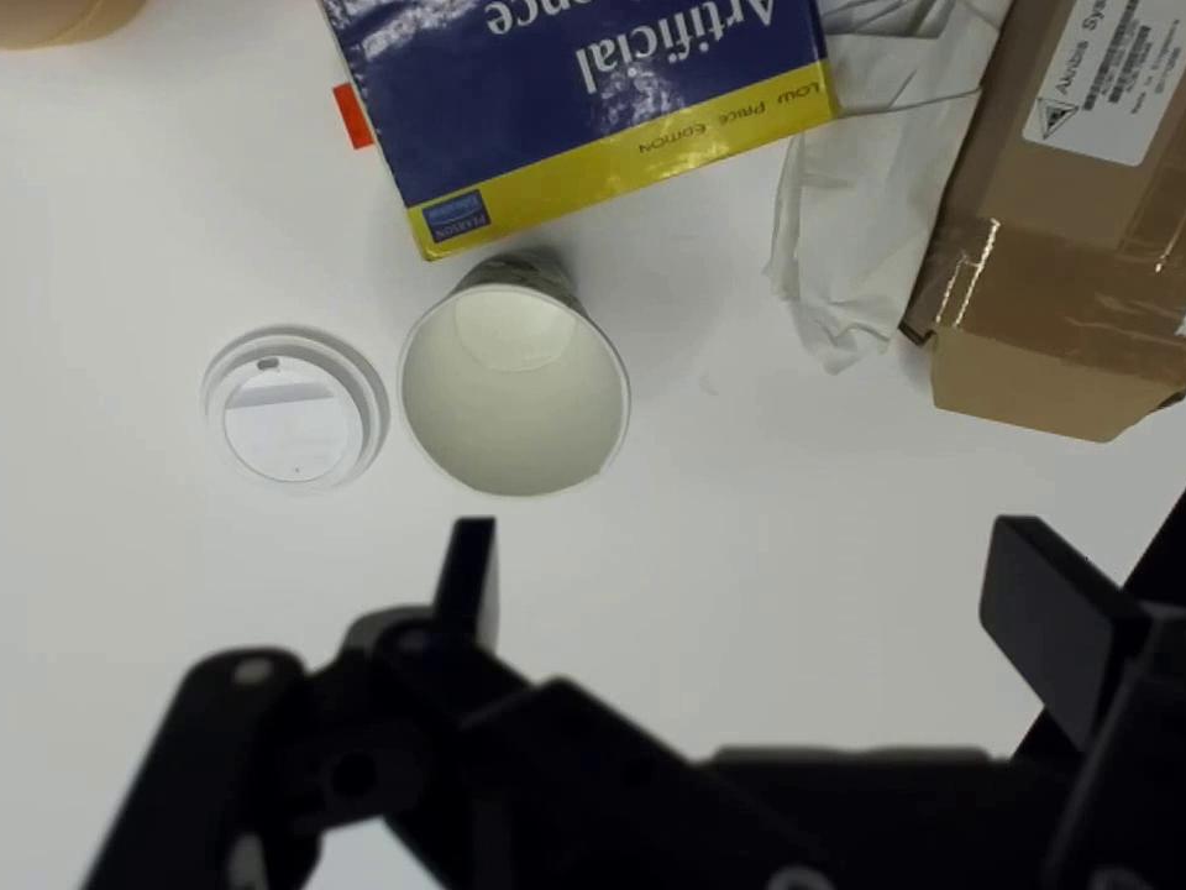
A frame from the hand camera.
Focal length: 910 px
What's the actual width across the white lid at 294,393? Round it.
Just about 0.09 m.
What distance is the cup at 514,372 from the camera at? Round it.
The cup at 514,372 sits about 0.44 m away.
Tell me the distance between the cup at 514,372 and the white lid at 294,393. Round it.
Just about 0.11 m.
